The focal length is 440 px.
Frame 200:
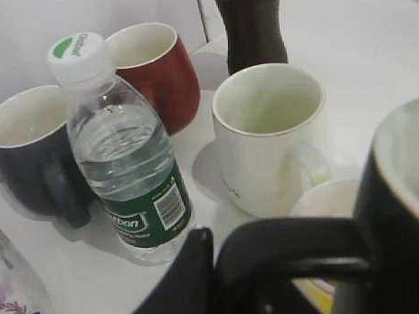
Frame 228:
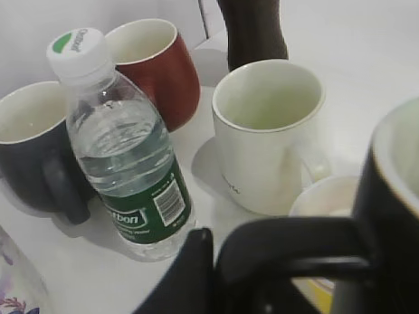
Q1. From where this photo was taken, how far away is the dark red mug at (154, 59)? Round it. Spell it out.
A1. Thirty-eight centimetres

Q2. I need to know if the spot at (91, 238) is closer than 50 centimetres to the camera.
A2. Yes

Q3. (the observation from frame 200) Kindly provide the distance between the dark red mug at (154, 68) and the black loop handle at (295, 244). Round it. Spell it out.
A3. Thirty-two centimetres

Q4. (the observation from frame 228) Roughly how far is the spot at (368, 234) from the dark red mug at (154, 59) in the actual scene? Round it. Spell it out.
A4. Thirty-two centimetres

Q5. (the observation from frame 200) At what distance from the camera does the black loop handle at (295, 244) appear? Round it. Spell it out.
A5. Nine centimetres

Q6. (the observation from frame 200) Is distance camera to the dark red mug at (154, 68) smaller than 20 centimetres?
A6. No

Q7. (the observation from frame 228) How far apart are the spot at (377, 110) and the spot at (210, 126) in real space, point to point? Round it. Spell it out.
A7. Fifteen centimetres

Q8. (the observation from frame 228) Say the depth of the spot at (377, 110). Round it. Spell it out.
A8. Forty centimetres

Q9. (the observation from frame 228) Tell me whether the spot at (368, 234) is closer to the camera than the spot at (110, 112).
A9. Yes

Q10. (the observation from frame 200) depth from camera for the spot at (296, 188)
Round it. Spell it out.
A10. Thirty-one centimetres

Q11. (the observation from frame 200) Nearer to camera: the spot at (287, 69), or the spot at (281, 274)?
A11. The spot at (281, 274)

